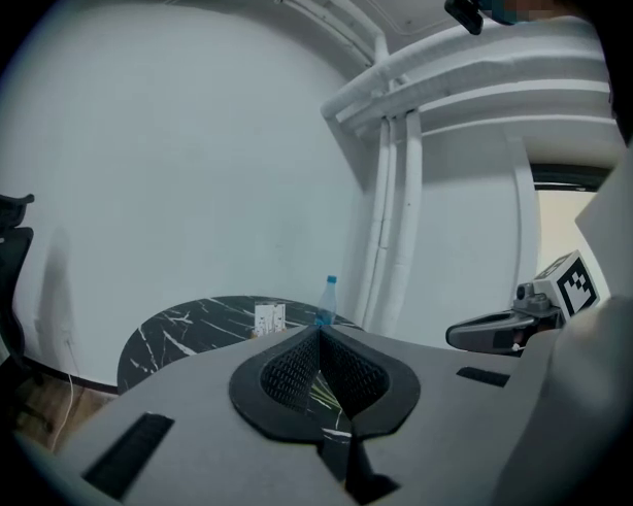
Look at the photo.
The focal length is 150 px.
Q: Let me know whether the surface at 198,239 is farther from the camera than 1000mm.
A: No.
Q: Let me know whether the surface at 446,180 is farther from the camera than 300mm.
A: Yes.
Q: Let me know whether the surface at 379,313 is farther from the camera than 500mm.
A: Yes.
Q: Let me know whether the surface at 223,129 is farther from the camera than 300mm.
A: Yes.
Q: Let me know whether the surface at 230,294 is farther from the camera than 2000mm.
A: No.
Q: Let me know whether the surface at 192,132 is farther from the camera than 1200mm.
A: No.
